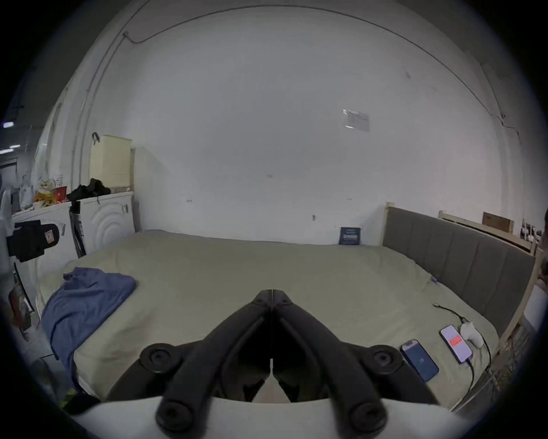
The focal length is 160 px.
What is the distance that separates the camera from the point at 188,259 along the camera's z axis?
756 mm

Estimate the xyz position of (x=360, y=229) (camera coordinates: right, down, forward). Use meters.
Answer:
(0.679, 0.072, 1.168)

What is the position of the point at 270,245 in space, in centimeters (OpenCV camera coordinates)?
(-2.7, 17.3, 107.5)

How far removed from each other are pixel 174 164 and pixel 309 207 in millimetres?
1147

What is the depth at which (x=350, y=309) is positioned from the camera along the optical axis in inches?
17.94

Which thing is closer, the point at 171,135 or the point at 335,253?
the point at 335,253

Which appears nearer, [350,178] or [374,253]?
[374,253]

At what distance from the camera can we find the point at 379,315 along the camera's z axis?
0.41 m

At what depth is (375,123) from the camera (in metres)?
1.00

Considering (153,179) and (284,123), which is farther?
(153,179)

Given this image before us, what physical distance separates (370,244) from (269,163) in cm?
102.5

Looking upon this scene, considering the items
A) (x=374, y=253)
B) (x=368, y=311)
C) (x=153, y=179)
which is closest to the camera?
(x=368, y=311)

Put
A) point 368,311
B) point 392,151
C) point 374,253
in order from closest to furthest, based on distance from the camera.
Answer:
point 368,311 < point 374,253 < point 392,151

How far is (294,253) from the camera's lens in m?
0.96

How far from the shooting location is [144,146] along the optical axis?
110.5 centimetres

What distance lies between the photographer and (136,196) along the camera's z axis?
3.955 ft

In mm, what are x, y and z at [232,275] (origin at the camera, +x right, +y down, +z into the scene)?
(-181, 242, 661)

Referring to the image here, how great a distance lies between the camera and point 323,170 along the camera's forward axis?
1.10 meters

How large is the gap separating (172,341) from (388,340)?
0.59 metres

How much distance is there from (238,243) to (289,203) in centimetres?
45.6

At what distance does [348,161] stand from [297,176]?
0.41 m

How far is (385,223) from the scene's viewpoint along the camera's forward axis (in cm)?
107.0

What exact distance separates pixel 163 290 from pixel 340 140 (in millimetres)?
1366
